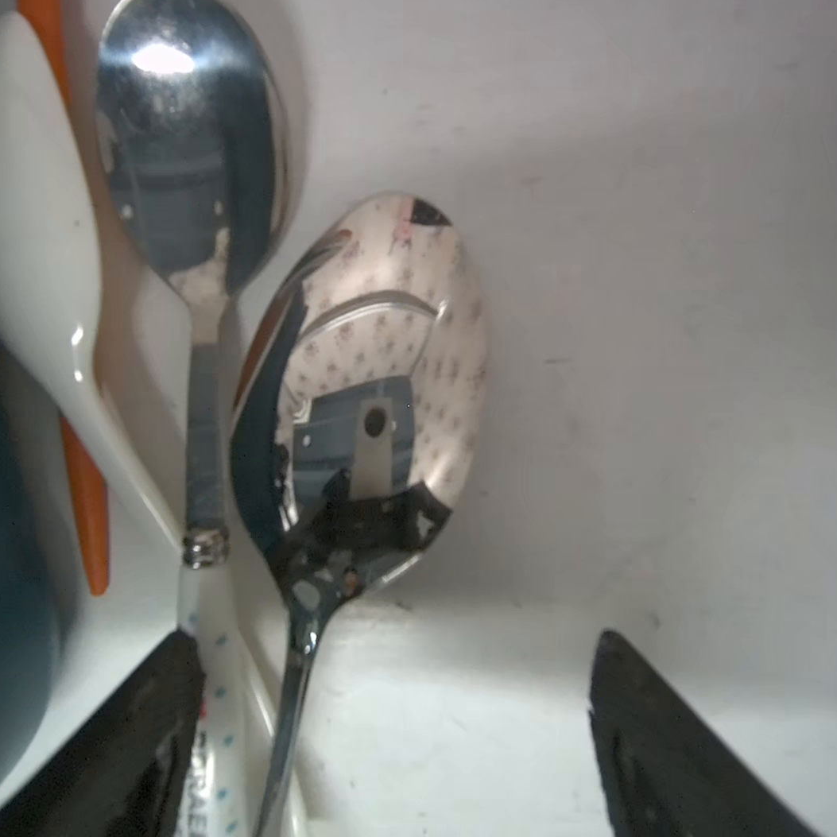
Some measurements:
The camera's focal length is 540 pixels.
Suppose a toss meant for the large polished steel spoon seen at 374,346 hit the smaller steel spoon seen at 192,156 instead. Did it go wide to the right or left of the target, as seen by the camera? Left.
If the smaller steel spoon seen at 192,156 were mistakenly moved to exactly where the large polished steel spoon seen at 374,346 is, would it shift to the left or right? Right.
